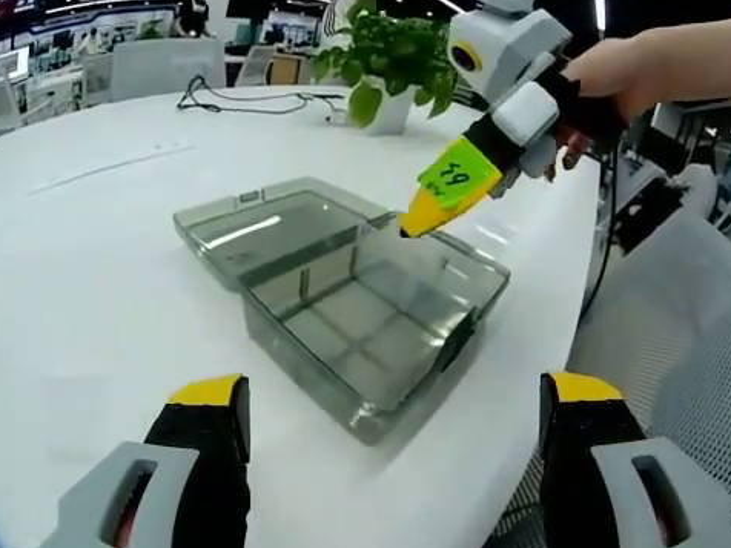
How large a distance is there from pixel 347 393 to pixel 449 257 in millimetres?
158

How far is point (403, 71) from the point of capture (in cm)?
56.8

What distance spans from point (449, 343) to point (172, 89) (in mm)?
1173

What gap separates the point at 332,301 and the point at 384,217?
0.275 feet

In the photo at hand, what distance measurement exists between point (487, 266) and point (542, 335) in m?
0.09

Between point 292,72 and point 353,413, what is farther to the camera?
point 292,72

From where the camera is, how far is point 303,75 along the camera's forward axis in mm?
3718

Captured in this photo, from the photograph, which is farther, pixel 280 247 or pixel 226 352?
pixel 280 247

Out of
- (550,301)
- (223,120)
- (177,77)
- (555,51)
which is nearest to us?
(555,51)

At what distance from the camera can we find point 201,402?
8.3 cm

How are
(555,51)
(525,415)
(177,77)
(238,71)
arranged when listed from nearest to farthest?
1. (555,51)
2. (525,415)
3. (177,77)
4. (238,71)

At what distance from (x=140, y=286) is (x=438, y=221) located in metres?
0.23

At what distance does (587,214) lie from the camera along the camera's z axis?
54.0cm

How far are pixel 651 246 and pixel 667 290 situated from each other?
0.263 ft

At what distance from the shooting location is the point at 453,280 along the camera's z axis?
10.41 inches

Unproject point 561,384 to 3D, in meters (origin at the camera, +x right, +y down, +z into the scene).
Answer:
(0.065, 0.040, 0.092)

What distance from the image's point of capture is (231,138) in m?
0.50

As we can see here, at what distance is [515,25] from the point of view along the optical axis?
0.449ft

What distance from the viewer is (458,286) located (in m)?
0.26

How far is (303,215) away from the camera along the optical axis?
0.946 feet

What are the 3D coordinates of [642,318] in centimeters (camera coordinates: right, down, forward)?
(24.6, 5.0, 21.1)

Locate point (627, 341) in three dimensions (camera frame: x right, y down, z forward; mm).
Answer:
(227, 69, 213)

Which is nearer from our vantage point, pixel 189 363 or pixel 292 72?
pixel 189 363
